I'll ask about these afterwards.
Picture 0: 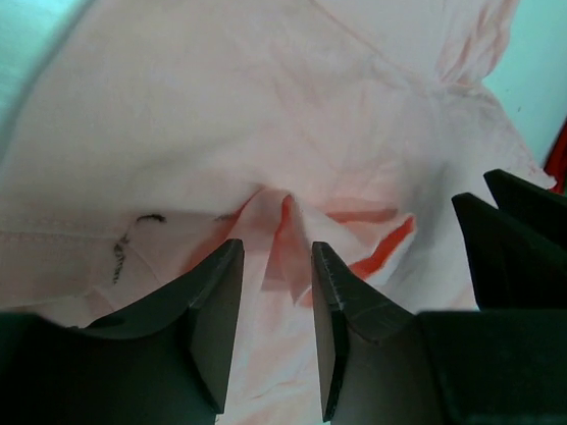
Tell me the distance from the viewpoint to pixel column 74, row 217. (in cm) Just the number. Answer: 13.7
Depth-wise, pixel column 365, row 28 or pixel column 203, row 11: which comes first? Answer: pixel column 203, row 11
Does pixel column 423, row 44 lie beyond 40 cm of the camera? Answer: No
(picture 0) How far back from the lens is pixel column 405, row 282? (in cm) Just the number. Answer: 38.3
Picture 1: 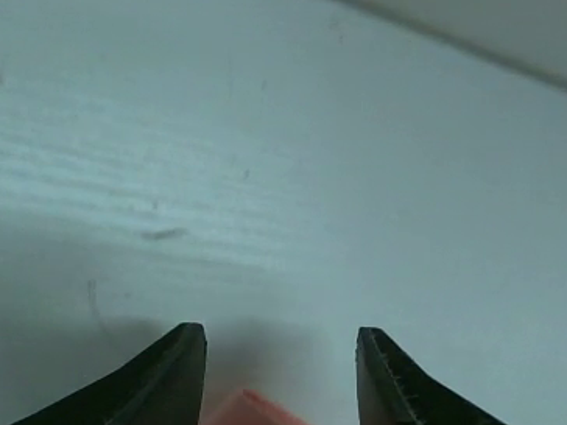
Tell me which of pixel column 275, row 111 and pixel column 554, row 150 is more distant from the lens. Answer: pixel column 554, row 150
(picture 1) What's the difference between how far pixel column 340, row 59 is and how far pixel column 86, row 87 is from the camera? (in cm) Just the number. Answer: 3.0
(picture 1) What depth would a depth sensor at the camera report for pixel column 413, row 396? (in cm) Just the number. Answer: 9.4
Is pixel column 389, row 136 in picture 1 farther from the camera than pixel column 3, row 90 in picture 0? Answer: Yes
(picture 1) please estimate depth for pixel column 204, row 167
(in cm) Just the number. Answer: 18.4
